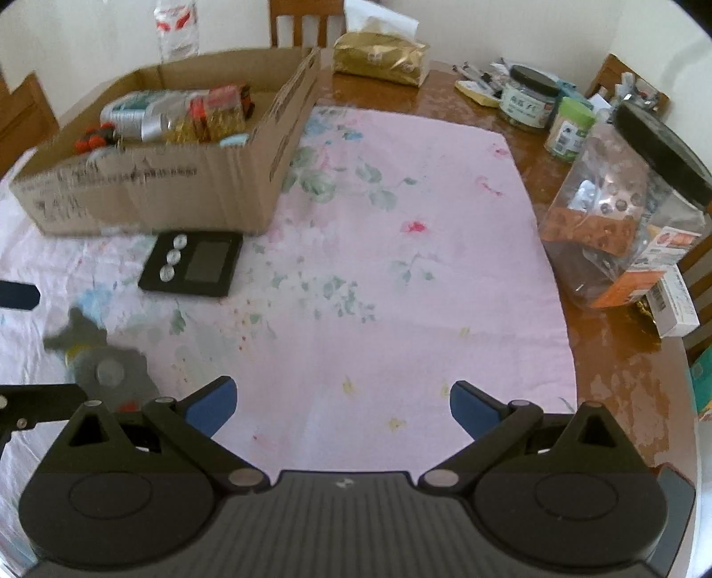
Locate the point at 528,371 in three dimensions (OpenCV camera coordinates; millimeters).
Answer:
(115, 42, 181)

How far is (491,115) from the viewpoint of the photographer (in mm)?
363

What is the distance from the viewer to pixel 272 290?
20.4cm

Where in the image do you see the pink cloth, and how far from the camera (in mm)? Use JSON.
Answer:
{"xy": [400, 289], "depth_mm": 208}

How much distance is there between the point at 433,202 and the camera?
0.828ft

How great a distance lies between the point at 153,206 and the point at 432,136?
0.901 ft

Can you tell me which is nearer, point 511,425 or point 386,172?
point 511,425

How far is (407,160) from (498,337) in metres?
0.182

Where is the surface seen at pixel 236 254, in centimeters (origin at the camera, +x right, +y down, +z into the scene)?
(-7.2, -3.3, 21.0)

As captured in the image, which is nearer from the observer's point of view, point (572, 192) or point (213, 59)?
point (572, 192)

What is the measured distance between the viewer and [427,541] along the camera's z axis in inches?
1.55

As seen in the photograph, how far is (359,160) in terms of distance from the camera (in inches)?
10.94

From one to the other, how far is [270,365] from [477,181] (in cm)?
23.8

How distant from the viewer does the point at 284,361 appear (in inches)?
7.11

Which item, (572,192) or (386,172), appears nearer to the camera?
(572,192)

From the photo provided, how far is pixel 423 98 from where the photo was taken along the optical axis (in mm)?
370

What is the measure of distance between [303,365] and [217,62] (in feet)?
1.232

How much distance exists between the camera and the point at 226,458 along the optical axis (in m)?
0.061
